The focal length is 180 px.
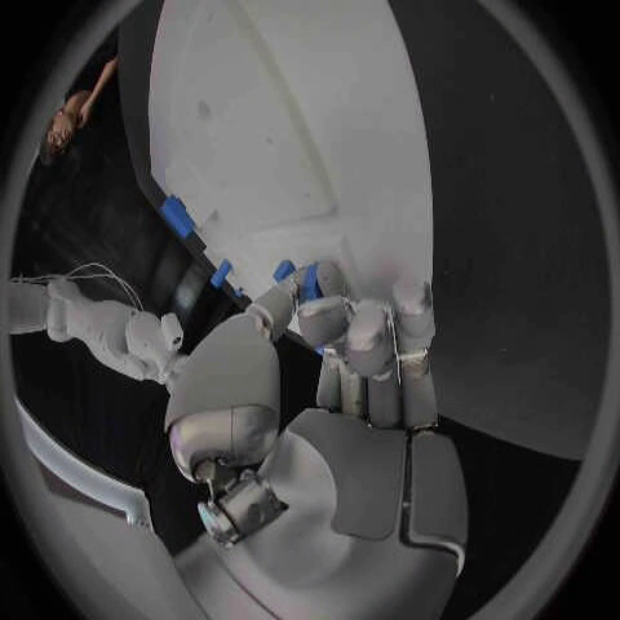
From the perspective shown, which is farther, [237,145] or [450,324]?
[450,324]

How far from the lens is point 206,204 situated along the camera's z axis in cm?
15.7

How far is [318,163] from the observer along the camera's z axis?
7.5 cm

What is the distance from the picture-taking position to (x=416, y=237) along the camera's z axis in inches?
3.01

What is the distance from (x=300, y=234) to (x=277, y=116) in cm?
7.2

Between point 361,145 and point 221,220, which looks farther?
point 221,220

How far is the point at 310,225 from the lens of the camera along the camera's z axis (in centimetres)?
11.4

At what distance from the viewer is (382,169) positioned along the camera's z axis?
0.064m

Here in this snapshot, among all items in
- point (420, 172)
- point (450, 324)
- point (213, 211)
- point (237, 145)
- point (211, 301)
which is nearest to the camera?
point (420, 172)

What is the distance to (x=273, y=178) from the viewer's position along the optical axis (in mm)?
90

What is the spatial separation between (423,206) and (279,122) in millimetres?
73

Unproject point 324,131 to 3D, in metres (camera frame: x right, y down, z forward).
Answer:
(0.005, -0.065, 0.063)

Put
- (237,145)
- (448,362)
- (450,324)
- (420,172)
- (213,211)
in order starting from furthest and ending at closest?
(213,211) > (448,362) > (450,324) > (237,145) > (420,172)

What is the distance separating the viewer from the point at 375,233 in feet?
0.296

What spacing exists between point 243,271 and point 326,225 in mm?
180

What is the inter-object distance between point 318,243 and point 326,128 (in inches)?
2.31

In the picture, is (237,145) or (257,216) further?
(257,216)

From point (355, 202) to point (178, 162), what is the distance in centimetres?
19.9

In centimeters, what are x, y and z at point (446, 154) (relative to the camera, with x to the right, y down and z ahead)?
(5.1, -4.8, 4.5)

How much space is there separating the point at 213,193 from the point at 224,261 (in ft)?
0.360

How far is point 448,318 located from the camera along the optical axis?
0.101 meters

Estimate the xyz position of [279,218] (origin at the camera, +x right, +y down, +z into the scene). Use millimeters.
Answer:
(-24, -50, 114)

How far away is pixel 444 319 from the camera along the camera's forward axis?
0.105 m
